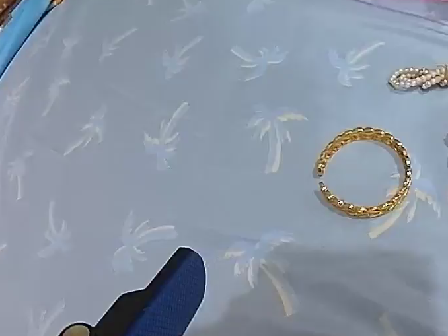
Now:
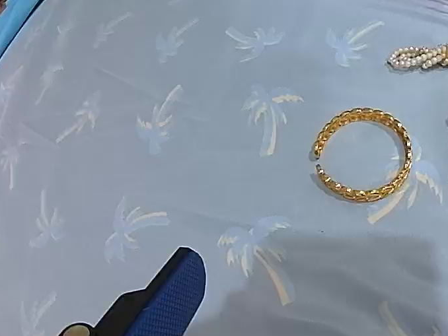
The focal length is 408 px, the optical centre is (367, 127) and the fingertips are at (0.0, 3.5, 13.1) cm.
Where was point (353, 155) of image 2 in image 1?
[355, 173]
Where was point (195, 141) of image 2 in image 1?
[200, 157]
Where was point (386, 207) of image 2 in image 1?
[386, 223]
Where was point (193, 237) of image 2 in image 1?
[199, 250]
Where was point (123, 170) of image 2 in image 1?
[131, 184]
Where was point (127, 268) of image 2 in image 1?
[135, 278]
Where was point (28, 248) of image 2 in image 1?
[35, 258]
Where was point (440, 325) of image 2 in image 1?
[437, 334]
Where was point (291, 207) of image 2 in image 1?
[295, 223]
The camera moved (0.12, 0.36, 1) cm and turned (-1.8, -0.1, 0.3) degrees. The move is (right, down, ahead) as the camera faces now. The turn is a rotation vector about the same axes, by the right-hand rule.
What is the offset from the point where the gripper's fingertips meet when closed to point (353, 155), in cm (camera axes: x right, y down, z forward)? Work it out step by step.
Same point in image 1: (355, 173)
Lens distortion: small
With the camera's turn undone = (355, 173) rotated by (1.8, 0.1, -0.3) degrees = (356, 160)
Shift in y = 160 - 155 = 5 px, too small to triangulate
Depth by eye ≈ 23.9 cm
Right of the camera = (x - centre x) × depth / focal length = (353 - 367) × 23.9 / 408 = -0.8 cm
Down from the camera = (y - centre y) × depth / focal length = (155 - 127) × 23.9 / 408 = 1.6 cm
Offset = (right, down, depth) - fingertips = (-0.8, 1.6, 23.9) - (0.0, 3.5, 13.1) = (-0.8, -1.9, 10.8) cm
If I closed now, would that point be between the fingertips? no
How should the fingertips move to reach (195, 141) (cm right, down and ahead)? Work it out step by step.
Same point in image 1: (200, 157)
Lens distortion: too large to triangulate
Depth by eye ≈ 25.5 cm
Right of the camera ≈ -11.5 cm
Down from the camera ≈ 0.9 cm
Offset = (right, down, depth) - fingertips = (-11.5, 0.9, 25.5) - (0.0, 3.5, 13.1) = (-11.5, -2.6, 12.4) cm
If I closed now, would that point be between the fingertips? no
